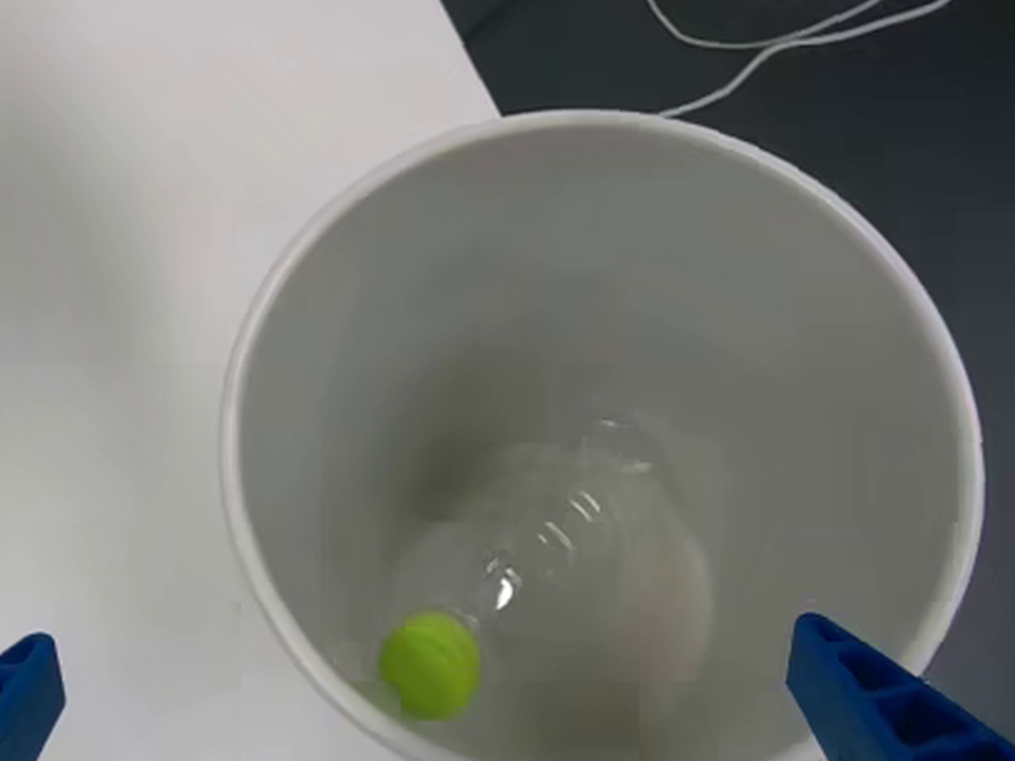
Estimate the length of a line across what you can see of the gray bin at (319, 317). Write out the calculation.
Physical size ~ 20.4 cm
Edges: (329, 697), (869, 227)
Size in the image = sqrt((869 - 329)**2 + (697 - 227)**2) = 716 px
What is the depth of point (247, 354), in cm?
28.2
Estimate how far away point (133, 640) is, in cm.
47.9
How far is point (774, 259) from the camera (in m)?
0.323
